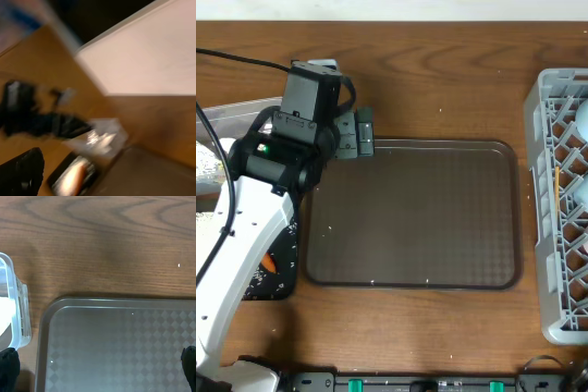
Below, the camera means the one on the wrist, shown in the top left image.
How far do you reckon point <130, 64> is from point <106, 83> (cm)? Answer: roughly 37.0 centimetres
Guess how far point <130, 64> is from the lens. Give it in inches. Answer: I'd estimate 32.8 inches.
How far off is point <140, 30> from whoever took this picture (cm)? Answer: 63.2 centimetres, roughly.
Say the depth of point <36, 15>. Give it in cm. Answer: 109.0 centimetres or so.
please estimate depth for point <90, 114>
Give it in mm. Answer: It's about 1227 millimetres away.
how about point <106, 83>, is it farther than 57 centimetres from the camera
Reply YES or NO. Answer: YES
